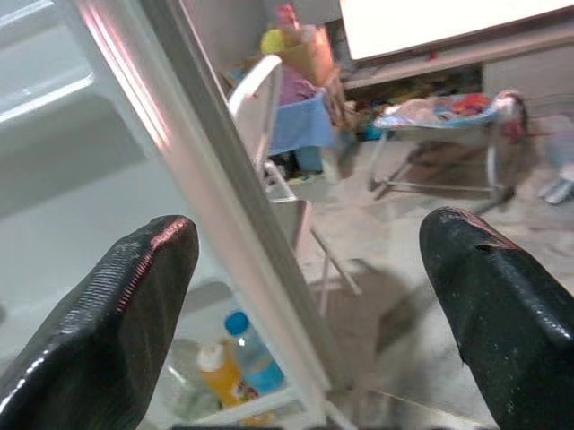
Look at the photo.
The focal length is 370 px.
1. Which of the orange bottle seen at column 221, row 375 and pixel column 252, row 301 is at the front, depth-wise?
Pixel column 252, row 301.
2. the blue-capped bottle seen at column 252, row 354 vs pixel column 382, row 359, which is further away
Pixel column 382, row 359.
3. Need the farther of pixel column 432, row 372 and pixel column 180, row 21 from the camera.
Pixel column 432, row 372.
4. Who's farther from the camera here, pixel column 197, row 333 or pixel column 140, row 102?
Pixel column 197, row 333.
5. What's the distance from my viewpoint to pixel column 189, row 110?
About 13.1 inches.
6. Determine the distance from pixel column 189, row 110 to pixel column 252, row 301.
About 8.2 inches.
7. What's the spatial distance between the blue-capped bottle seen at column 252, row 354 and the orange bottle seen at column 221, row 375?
About 2.1 inches.
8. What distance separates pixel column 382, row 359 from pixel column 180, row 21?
About 33.7 inches.
